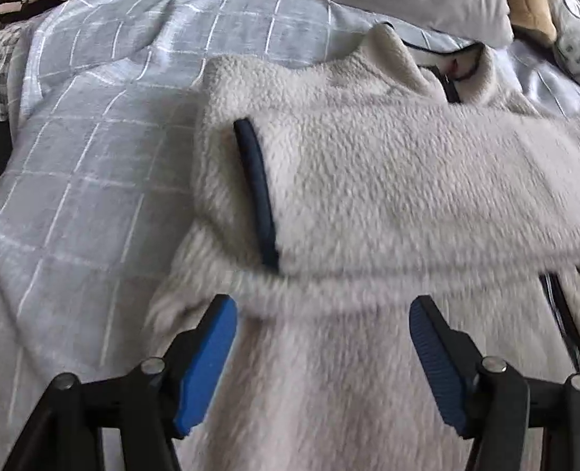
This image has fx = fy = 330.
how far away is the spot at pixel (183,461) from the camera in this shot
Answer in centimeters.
about 13.5 centimeters
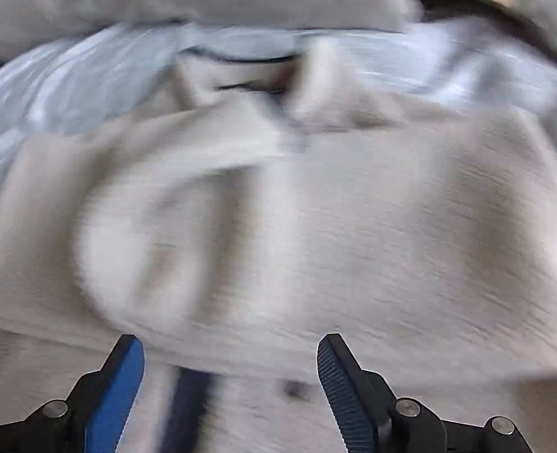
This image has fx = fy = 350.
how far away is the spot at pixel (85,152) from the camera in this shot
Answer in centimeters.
about 31.4 centimeters
